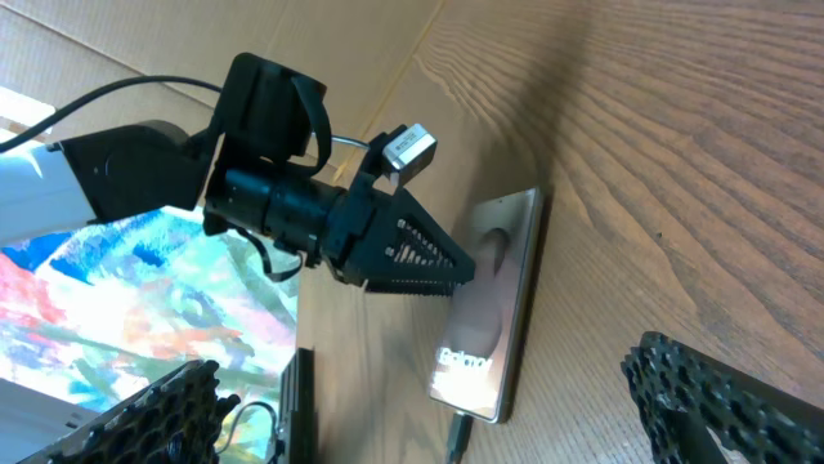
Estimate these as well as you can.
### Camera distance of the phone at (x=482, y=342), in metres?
Approx. 0.284m.

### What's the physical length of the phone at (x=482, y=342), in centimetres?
Approx. 15.9cm.

